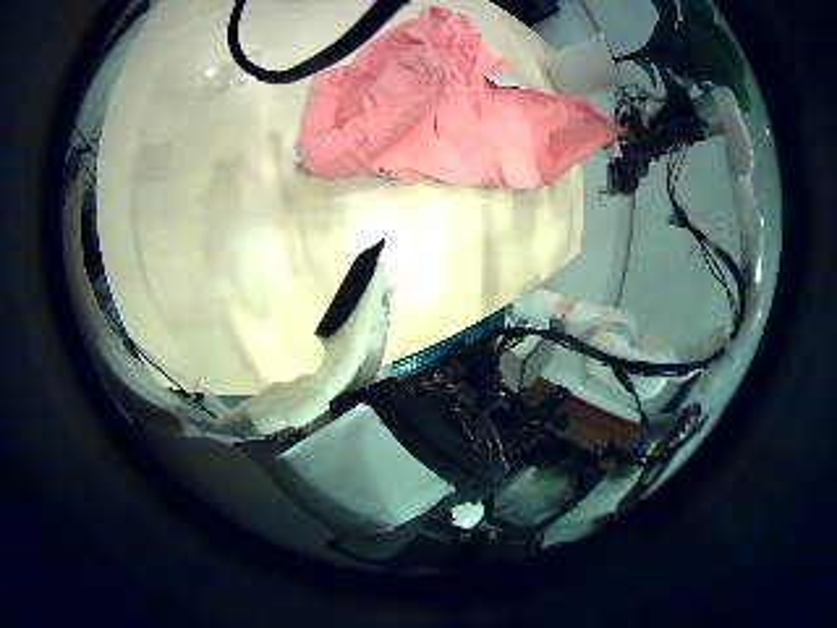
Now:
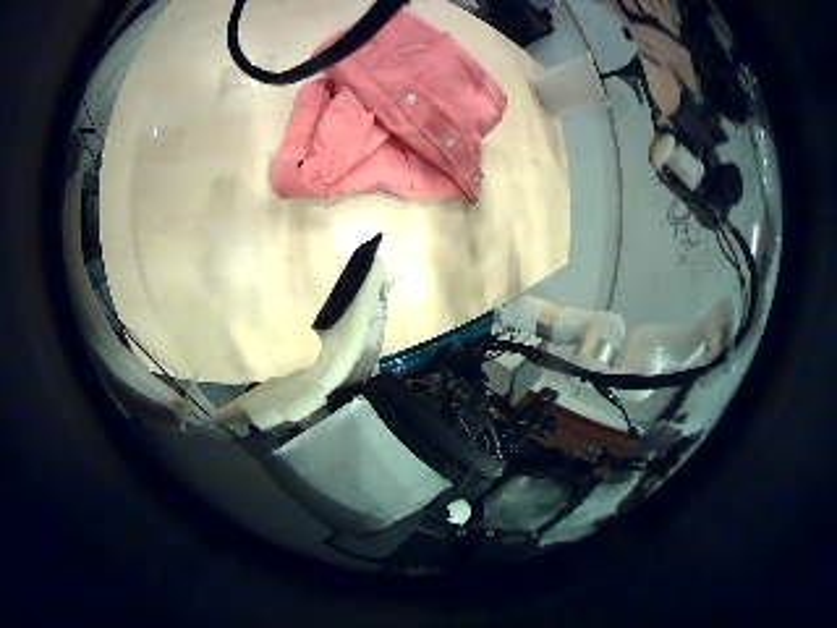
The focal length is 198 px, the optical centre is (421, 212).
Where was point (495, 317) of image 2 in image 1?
[508, 313]
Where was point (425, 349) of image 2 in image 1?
[438, 346]
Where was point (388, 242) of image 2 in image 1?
[397, 241]
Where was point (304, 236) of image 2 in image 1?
[305, 240]
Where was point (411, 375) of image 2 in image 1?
[424, 374]
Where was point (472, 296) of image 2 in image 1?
[485, 294]
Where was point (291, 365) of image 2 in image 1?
[299, 365]
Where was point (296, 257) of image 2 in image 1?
[298, 263]
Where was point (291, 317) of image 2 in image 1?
[297, 325]
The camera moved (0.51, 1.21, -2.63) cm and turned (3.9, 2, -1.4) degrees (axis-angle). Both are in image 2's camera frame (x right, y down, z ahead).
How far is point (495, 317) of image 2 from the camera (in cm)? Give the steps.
In image 1: (508, 313)
Lens distortion: too large to triangulate
Estimated depth ~ 48.0 cm
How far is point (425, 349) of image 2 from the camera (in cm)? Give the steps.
In image 1: (438, 346)
Lens distortion: too large to triangulate
Estimated depth ~ 37.8 cm
